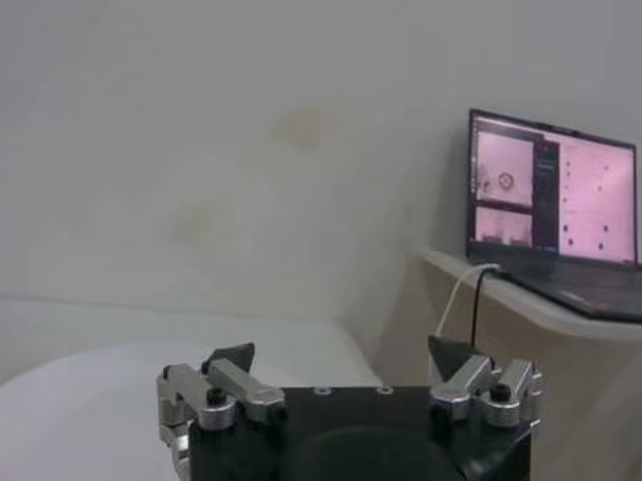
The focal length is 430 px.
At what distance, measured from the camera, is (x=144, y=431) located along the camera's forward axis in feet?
1.295

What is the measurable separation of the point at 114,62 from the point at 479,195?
0.594 meters

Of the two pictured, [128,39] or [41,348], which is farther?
[128,39]

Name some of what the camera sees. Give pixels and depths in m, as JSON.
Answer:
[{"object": "laptop", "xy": [556, 216], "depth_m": 0.739}]

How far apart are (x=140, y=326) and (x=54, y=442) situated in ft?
0.880

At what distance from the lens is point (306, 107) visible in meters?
0.695

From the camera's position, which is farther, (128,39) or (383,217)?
(383,217)

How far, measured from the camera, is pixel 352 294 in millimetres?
768

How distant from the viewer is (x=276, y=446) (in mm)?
133

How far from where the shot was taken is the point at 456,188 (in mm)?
780

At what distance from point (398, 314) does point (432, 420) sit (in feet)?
2.176

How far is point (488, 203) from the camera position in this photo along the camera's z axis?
0.708 meters

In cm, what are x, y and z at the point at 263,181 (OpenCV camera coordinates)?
(-9.3, -9.6, 69.9)

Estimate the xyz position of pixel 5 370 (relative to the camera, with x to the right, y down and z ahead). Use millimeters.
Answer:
(-341, 141, 461)

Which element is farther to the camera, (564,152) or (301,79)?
(564,152)

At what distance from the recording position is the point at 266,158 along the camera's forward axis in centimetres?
69.5

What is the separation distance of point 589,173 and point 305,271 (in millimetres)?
543

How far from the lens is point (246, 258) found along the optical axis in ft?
2.344
